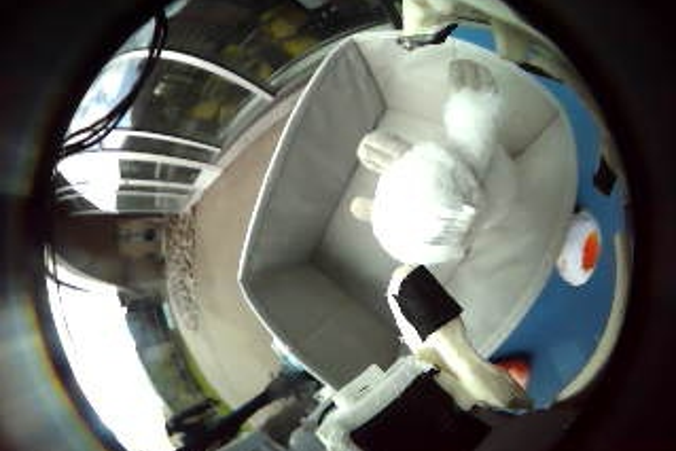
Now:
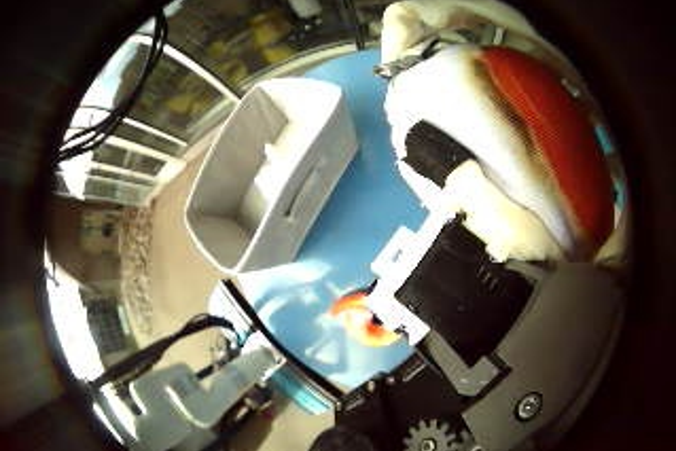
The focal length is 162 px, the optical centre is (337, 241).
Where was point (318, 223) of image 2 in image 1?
hidden
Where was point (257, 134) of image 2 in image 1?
[349, 128]
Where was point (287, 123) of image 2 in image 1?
[384, 111]
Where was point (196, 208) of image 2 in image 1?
[257, 268]
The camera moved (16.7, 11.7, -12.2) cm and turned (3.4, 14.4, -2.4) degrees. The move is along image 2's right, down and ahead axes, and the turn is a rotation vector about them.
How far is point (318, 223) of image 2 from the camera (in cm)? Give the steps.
Same point in image 1: hidden, so can't triangulate
Depth ≈ 35.5 cm
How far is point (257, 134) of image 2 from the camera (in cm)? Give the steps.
Same point in image 1: (349, 128)
Lens distortion: too large to triangulate
Depth ≈ 32.1 cm
